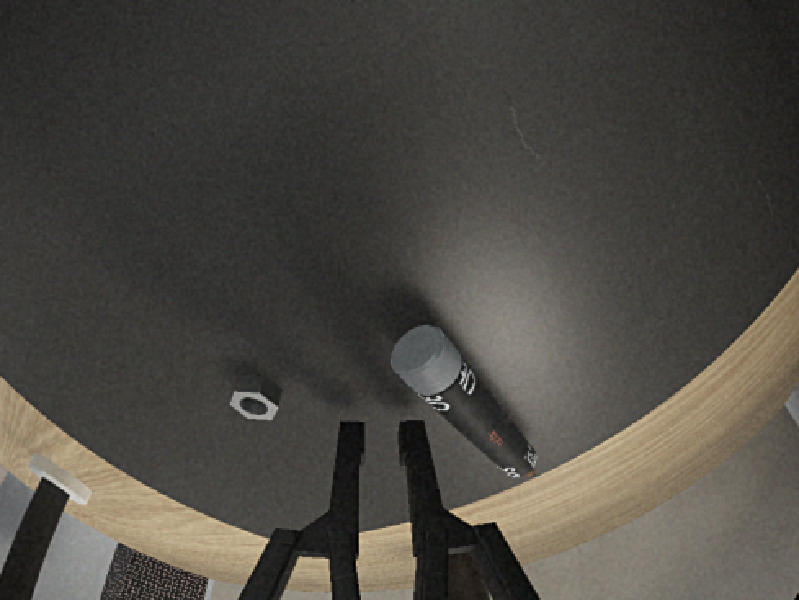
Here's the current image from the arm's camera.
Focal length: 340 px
In order to align with the marker, should the arm translate left or right? -> right
How far left or right should I steer the arm to line up with the nut? Give it in mm. -> left by 42 millimeters
Pick whichever of the cup and the spot at 190,411 is closer to the fingertips. -> the spot at 190,411
For the fingertips to meet the spot at 360,288, what sideways, vertical and forward/back shift is required? Give it in mm. -> left by 8 millimeters, up by 57 millimeters, forward by 6 millimeters
